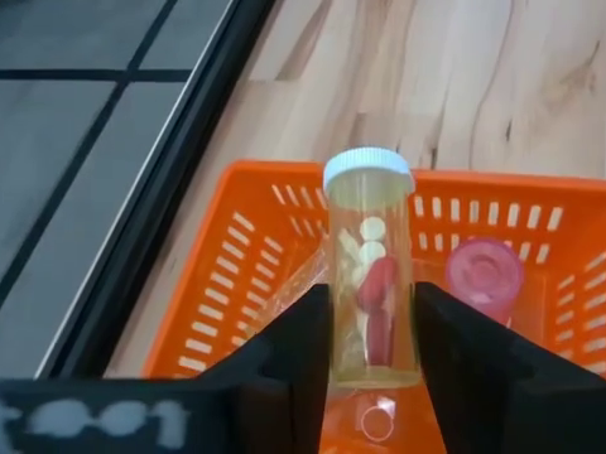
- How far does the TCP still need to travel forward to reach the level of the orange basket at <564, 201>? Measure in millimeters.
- Counting only the direction the gripper points, the orange basket at <564, 201> is ahead of the jaw tips by 34 millimeters.
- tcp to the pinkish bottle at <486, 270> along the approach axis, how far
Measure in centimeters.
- The pinkish bottle at <486, 270> lies ahead of the gripper tips, along the gripper axis, by 1.4 centimeters.
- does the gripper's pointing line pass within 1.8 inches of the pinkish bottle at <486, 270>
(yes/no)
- Yes.
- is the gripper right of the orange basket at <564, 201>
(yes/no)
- No.
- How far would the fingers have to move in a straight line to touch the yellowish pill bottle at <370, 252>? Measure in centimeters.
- From the end effector fingertips to the yellowish pill bottle at <370, 252> it is 1.8 centimeters.
